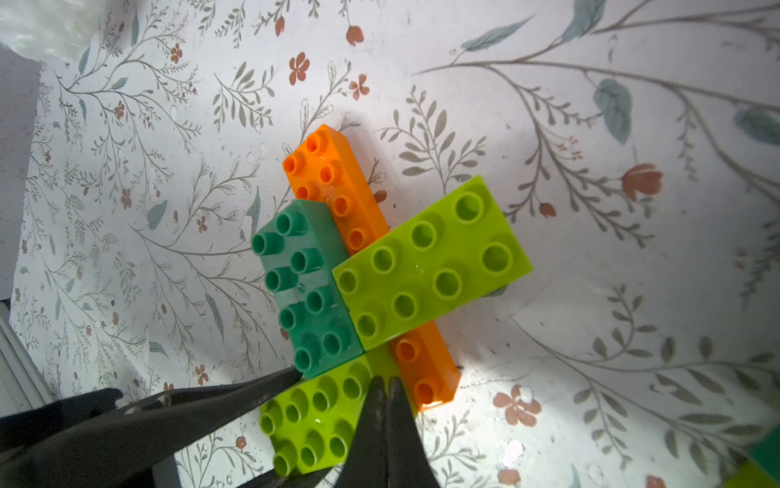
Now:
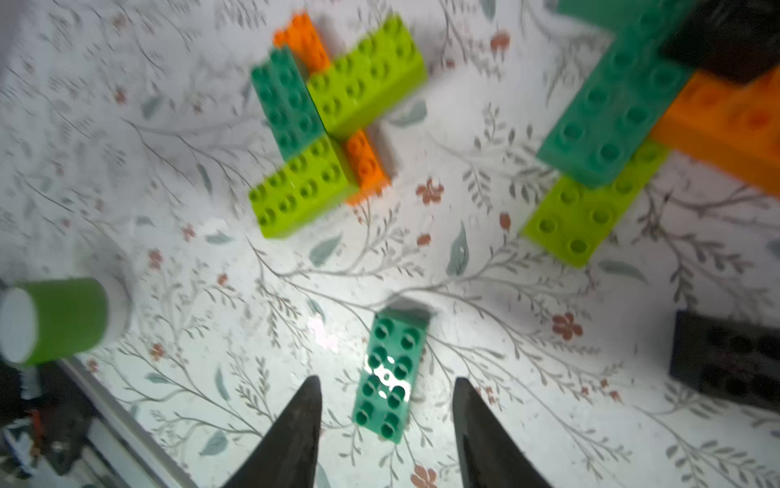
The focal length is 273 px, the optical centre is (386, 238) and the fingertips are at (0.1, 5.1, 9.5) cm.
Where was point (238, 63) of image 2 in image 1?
[243, 173]
